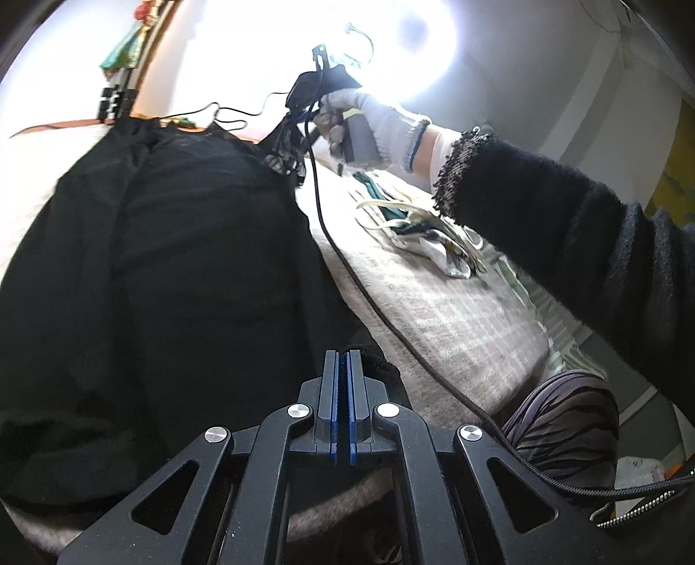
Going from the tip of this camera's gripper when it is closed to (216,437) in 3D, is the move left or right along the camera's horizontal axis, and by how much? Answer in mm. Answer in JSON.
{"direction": "left", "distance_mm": 36}

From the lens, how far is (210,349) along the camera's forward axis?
127 mm

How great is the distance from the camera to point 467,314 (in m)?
0.312

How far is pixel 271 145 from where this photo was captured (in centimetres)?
30.6

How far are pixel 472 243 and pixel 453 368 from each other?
29.3 centimetres

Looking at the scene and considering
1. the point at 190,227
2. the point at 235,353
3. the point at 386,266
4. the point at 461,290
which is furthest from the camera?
the point at 461,290

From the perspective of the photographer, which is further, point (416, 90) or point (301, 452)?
point (416, 90)

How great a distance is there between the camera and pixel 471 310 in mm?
329

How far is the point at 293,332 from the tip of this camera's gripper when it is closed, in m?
0.046

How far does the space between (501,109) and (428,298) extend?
0.782m

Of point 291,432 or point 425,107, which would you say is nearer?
point 291,432

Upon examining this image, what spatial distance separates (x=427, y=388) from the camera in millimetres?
182

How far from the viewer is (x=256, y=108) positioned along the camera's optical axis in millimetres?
417

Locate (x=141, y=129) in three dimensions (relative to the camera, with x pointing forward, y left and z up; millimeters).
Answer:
(263, 313, 248)

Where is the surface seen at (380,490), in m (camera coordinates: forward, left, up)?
(0.111, -0.020, -0.107)

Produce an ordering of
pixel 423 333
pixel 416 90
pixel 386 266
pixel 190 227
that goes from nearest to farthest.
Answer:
pixel 190 227, pixel 423 333, pixel 386 266, pixel 416 90

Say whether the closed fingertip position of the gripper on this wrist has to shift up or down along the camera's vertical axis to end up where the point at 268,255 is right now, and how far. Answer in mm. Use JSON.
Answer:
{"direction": "up", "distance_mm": 61}

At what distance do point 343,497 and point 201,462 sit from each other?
0.084 meters

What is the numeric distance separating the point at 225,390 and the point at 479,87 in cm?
86.7

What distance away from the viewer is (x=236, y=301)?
0.156m

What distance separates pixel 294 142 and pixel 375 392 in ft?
1.033

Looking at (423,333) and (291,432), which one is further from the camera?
(423,333)

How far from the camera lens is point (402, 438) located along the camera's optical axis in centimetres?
6.3

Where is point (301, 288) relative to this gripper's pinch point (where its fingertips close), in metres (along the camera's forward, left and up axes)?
(0.061, 0.030, 0.035)

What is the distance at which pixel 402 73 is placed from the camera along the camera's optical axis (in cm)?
39.3

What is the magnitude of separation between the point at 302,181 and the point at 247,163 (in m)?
0.084

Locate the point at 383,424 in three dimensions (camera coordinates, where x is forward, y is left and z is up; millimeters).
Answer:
(72, -12, -41)
